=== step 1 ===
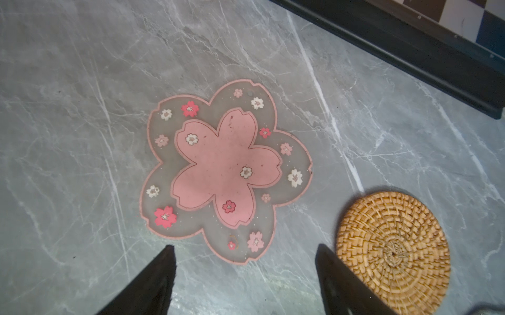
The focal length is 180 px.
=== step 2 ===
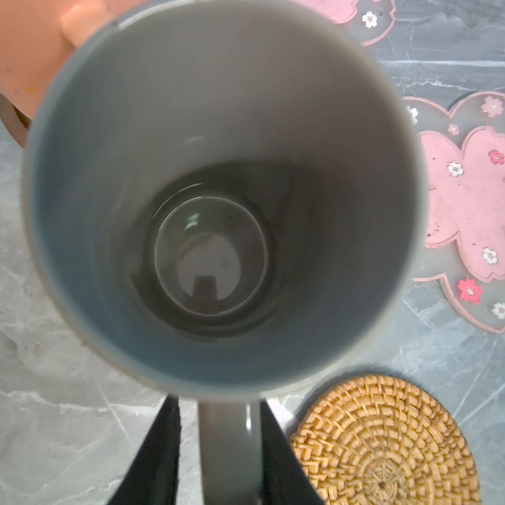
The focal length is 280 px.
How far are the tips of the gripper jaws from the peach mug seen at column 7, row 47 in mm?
139 millimetres.
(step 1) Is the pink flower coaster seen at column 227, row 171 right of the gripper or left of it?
Left.
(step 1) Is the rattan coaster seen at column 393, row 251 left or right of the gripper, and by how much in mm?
Right 133 millimetres.
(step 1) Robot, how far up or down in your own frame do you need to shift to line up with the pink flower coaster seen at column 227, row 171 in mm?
Up 3 millimetres.
